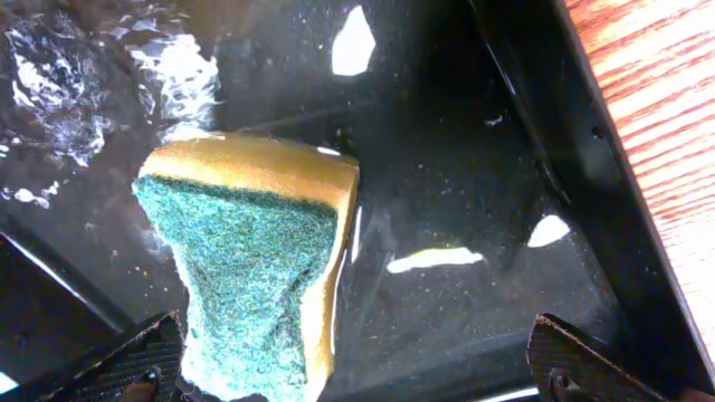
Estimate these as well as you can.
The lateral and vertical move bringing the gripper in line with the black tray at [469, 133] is one inch to the right and two inches up.
